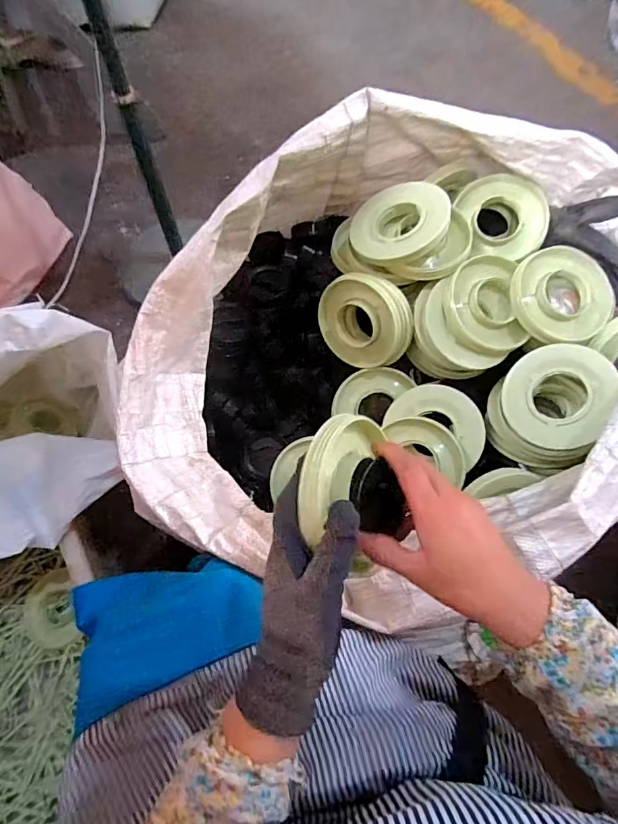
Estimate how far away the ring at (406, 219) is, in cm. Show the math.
Opposite edges: (350, 223), (450, 223)
Physical span: about 12.9 cm
Span in pixels = 450 - 350 = 100 px
Focal length: about 470 px
Distance = focal length * physical span / span in pixels = 470 * 12.9 / 100 = 60.6 cm
